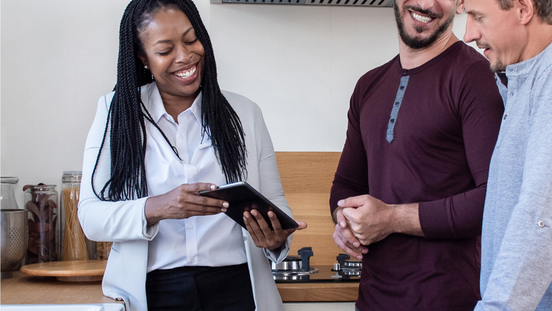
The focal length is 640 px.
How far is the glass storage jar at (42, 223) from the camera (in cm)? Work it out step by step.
Endpoints: (40, 183), (42, 262)
Real span ≈ 25.2 cm
Apparent span = √((42 − 40)² + (262 − 183)²) = 79 px
Distance = focal length × real span ÷ apparent span = 640 × 25.2 ÷ 79 = 204.2 cm
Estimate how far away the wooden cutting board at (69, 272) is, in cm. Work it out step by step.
Endpoints: (20, 271), (105, 269)
Real span ≈ 24.2 cm
Apparent span = √((105 − 20)² + (271 − 269)²) = 85 px
Distance = focal length × real span ÷ apparent span = 640 × 24.2 ÷ 85 = 182.2 cm
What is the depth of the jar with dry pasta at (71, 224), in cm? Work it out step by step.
Endpoints: (78, 170), (78, 260)
Real span ≈ 28.7 cm
Apparent span = 260 − 170 = 90 px
Distance = focal length × real span ÷ apparent span = 640 × 28.7 ÷ 90 = 204.1 cm
